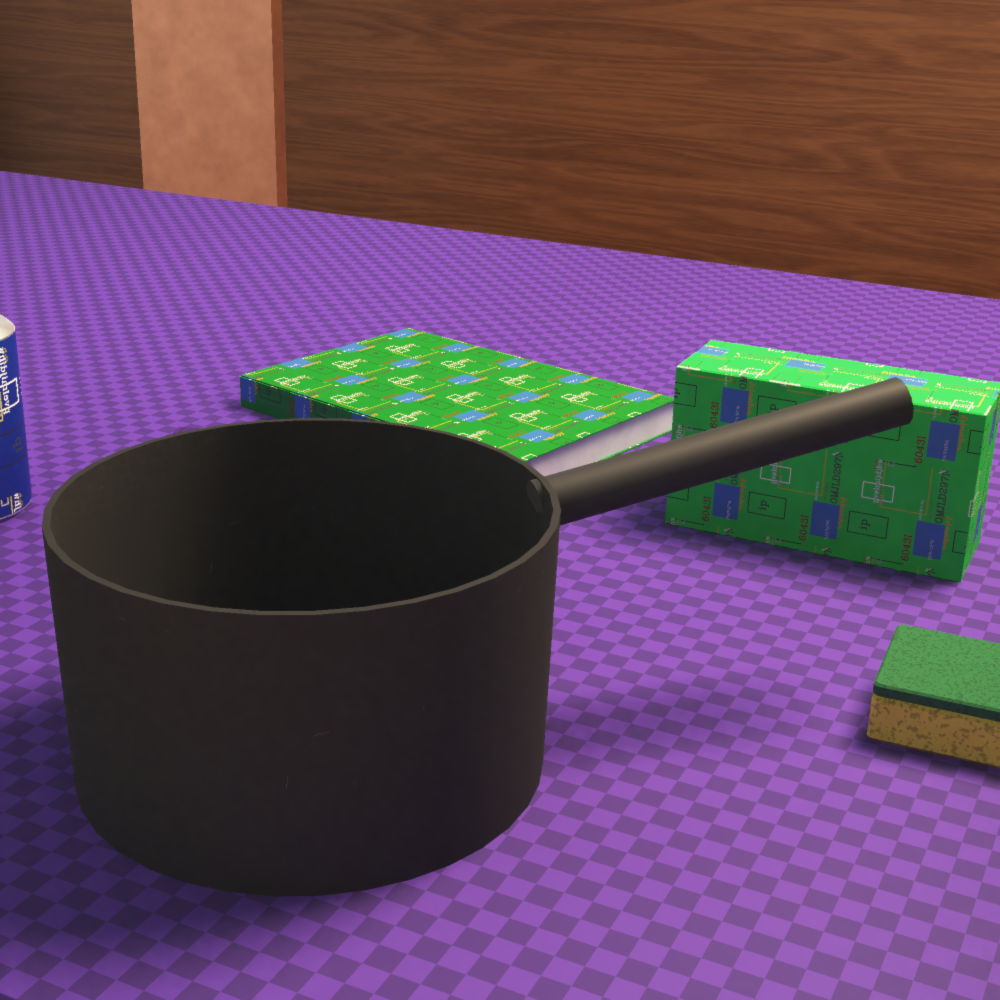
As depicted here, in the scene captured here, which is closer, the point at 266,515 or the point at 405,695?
the point at 405,695

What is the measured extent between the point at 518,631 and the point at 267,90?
7.841ft

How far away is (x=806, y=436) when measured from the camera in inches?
25.24

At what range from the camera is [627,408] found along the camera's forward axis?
3.270 ft

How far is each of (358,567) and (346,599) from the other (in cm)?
1.8

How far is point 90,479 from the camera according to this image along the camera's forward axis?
2.029ft

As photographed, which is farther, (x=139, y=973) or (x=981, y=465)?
(x=981, y=465)

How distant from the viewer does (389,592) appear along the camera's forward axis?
70.7 cm

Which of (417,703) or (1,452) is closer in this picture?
(417,703)

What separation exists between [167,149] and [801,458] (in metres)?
2.326

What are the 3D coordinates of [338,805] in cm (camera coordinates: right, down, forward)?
(-5.7, 10.8, 53.2)

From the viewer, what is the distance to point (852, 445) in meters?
0.809

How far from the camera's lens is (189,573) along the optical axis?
0.681 m

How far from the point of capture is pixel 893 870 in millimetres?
568

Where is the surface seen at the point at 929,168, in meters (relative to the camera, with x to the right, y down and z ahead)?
(0.881, -0.680, 3.087)

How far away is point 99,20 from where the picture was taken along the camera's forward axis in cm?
387.7

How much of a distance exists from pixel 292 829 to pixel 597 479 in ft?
0.624
